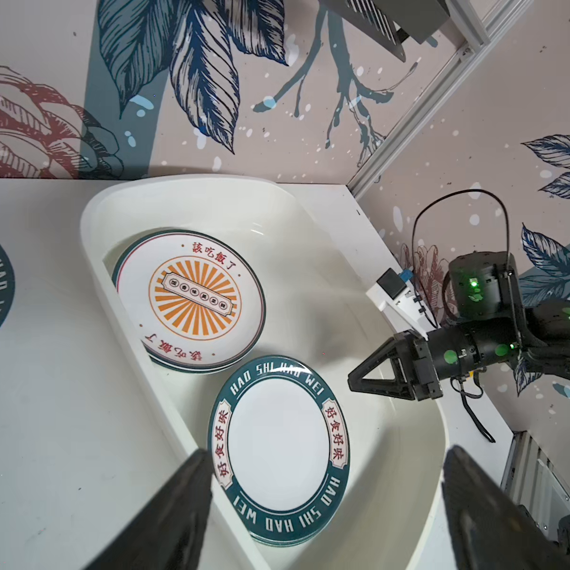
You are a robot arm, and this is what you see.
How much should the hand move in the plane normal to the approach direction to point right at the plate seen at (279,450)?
Left 56 millimetres and down 254 millimetres.
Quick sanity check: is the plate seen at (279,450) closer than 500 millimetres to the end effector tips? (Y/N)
Y.
